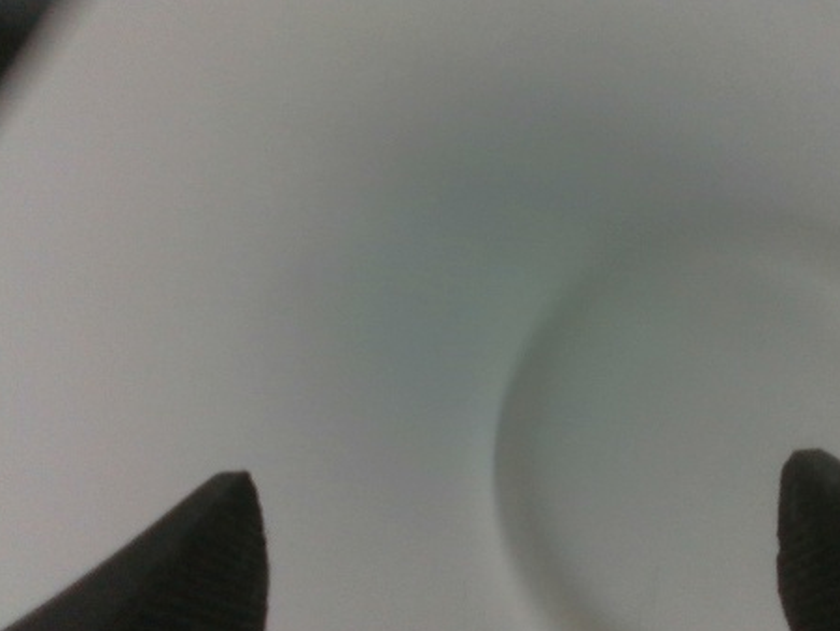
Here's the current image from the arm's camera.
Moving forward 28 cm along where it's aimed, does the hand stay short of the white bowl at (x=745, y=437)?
No
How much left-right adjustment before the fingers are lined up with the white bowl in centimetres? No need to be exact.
Approximately 9 cm right.
